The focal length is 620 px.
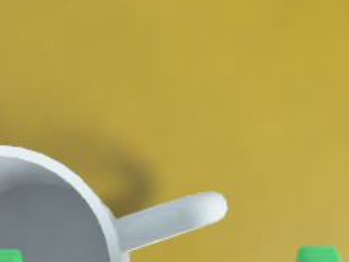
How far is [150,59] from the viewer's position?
26.0cm

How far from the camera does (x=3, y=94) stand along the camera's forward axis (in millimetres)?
254

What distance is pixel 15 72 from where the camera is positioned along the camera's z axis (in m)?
0.26

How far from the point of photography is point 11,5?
0.859ft

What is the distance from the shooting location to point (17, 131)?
252mm

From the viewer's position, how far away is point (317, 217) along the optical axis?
0.25 meters

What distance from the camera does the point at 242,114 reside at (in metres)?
0.26
